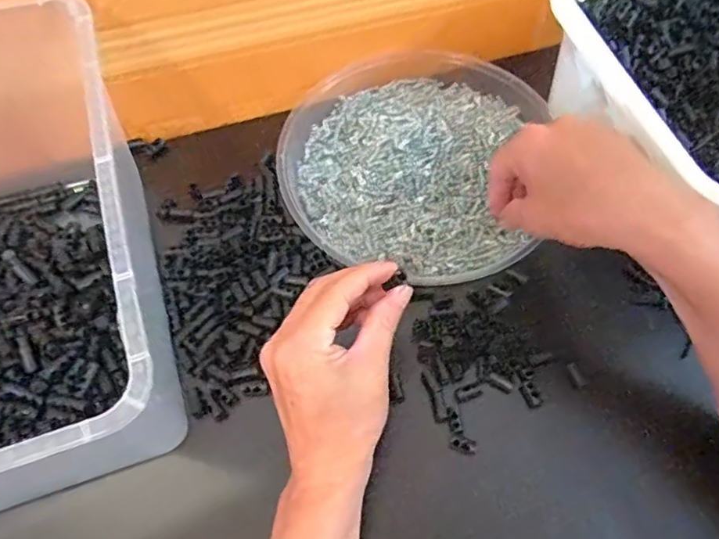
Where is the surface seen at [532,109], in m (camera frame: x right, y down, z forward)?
(0.156, -0.143, 0.478)

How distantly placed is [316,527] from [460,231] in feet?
0.794

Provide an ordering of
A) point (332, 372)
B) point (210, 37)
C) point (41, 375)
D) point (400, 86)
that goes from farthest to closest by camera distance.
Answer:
point (400, 86), point (210, 37), point (41, 375), point (332, 372)

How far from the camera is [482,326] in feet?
1.322

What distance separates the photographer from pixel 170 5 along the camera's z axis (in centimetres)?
42.7

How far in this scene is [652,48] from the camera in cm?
43.2

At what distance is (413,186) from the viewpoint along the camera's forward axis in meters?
0.443

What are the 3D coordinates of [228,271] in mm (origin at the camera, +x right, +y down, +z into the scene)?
(-99, 2, 433)

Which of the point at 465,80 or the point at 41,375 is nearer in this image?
the point at 41,375

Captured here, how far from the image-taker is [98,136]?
12.81 inches

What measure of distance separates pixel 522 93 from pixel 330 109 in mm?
173

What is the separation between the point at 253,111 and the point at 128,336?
0.308 meters

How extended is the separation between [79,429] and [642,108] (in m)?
0.362

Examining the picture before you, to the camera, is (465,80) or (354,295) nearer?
(354,295)

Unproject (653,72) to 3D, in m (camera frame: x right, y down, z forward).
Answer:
(0.245, -0.164, 0.432)

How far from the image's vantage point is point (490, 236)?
0.433 m

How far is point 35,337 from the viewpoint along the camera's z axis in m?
0.397

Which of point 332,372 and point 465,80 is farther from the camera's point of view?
point 465,80

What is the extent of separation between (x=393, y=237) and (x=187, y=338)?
6.62 inches

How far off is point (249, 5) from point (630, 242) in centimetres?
33.8

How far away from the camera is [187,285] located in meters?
0.428

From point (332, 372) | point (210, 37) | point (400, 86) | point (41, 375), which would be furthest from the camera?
point (400, 86)

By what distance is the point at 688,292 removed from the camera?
284 mm
